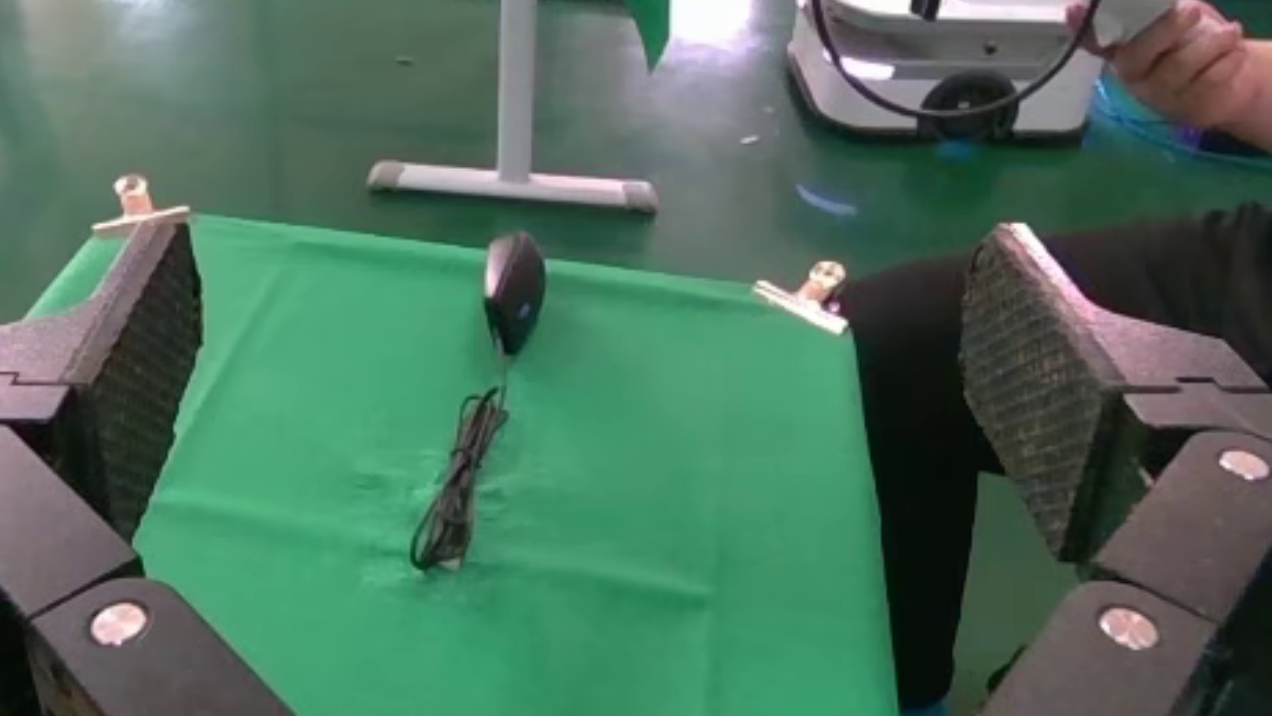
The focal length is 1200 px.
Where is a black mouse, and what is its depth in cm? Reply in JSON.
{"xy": [518, 265], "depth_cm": 84.6}
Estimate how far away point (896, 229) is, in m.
2.13
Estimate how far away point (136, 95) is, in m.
2.47
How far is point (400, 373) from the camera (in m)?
0.82
